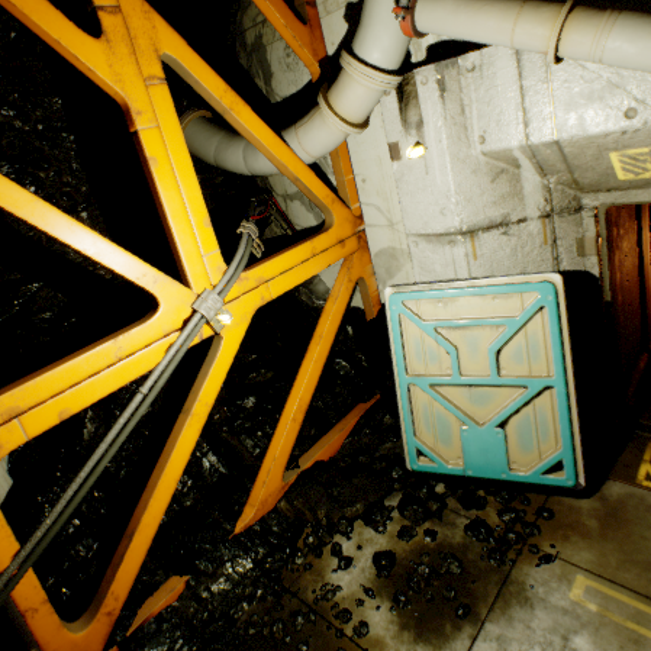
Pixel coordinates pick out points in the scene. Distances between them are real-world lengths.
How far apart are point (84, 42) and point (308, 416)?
4743 millimetres

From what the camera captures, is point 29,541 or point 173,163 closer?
point 29,541

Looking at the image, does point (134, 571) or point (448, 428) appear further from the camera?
point (448, 428)

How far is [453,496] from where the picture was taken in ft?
16.4

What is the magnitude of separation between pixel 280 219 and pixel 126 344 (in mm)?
2994

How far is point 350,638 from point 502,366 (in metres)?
2.61

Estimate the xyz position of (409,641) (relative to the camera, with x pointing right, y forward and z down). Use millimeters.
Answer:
(616, 3894, 2359)

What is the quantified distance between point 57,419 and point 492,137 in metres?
4.23

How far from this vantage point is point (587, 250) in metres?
4.53

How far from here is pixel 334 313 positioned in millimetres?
5551

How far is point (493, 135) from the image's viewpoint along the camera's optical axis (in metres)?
4.01

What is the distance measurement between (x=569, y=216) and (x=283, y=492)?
402cm

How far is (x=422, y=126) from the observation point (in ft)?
13.9

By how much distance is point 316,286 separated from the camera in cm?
674

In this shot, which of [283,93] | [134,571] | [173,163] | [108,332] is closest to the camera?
[173,163]

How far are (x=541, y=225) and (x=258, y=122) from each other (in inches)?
114

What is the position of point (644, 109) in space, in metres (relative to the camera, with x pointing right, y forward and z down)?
(2.25, 3.30, -1.55)

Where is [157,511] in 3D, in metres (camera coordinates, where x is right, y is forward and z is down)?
(-1.47, 4.16, 1.59)

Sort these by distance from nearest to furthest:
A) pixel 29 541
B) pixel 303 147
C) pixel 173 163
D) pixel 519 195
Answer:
1. pixel 29 541
2. pixel 173 163
3. pixel 519 195
4. pixel 303 147

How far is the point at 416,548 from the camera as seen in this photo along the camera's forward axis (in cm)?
458

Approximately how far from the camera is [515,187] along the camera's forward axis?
432cm

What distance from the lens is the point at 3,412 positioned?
316cm

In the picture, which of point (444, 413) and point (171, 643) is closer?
point (171, 643)
